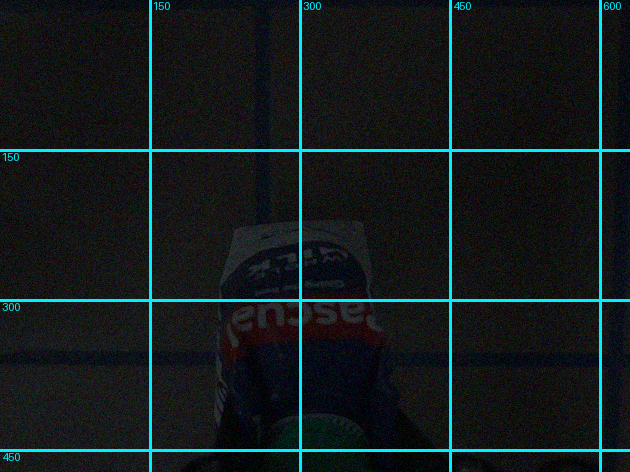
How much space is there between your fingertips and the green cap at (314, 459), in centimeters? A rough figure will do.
3
